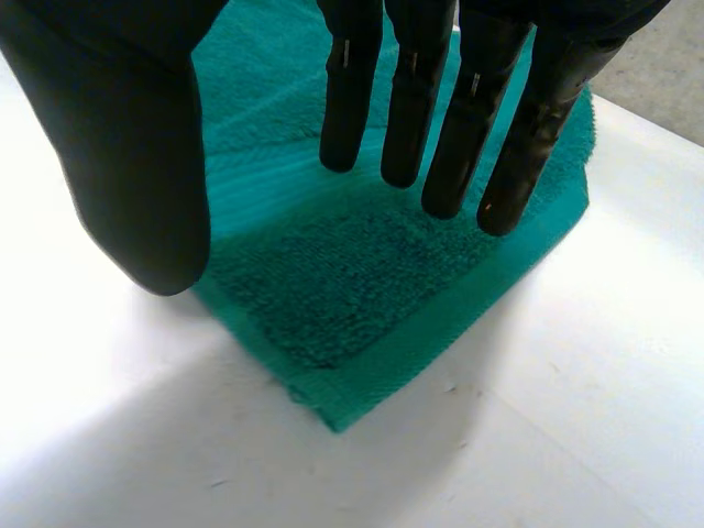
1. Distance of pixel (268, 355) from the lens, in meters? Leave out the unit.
0.112
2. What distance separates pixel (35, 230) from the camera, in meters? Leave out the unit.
0.116
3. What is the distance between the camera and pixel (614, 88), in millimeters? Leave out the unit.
524
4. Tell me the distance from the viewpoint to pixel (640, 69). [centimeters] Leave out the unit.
50.3
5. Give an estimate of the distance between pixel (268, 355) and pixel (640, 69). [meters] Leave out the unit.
0.588
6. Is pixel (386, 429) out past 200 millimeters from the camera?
No.
